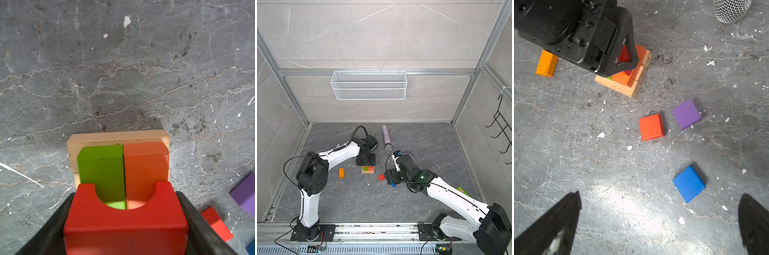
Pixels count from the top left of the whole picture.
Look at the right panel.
I'd like to know the width of the blue cube at [688, 183]. Use mm. Answer in a sentence.
Answer: The width of the blue cube at [688, 183] is 30 mm.
